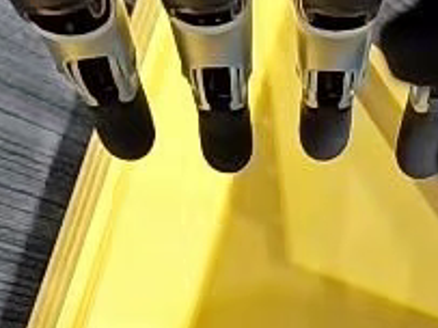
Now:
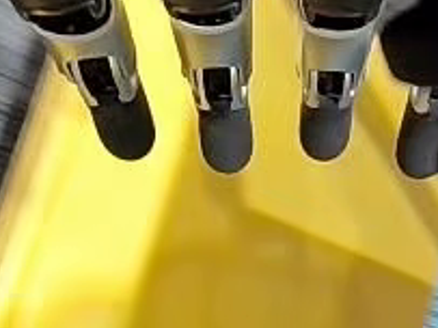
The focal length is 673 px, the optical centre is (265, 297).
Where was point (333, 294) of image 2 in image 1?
out of view
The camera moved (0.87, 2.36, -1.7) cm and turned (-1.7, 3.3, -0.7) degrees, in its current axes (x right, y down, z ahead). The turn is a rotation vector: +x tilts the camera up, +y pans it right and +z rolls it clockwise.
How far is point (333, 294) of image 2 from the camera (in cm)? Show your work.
Same point in image 1: out of view, so can't triangulate
Depth by eye ≈ 56.8 cm
